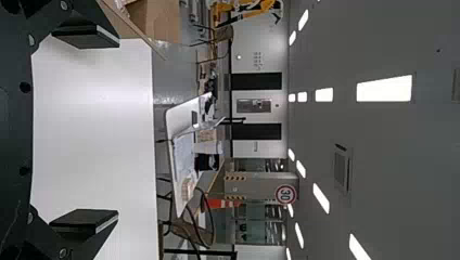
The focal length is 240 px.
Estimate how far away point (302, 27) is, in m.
7.498
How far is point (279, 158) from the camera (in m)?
10.305
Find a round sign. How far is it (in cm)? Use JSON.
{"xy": [286, 193], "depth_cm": 502.1}
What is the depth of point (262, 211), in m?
12.182
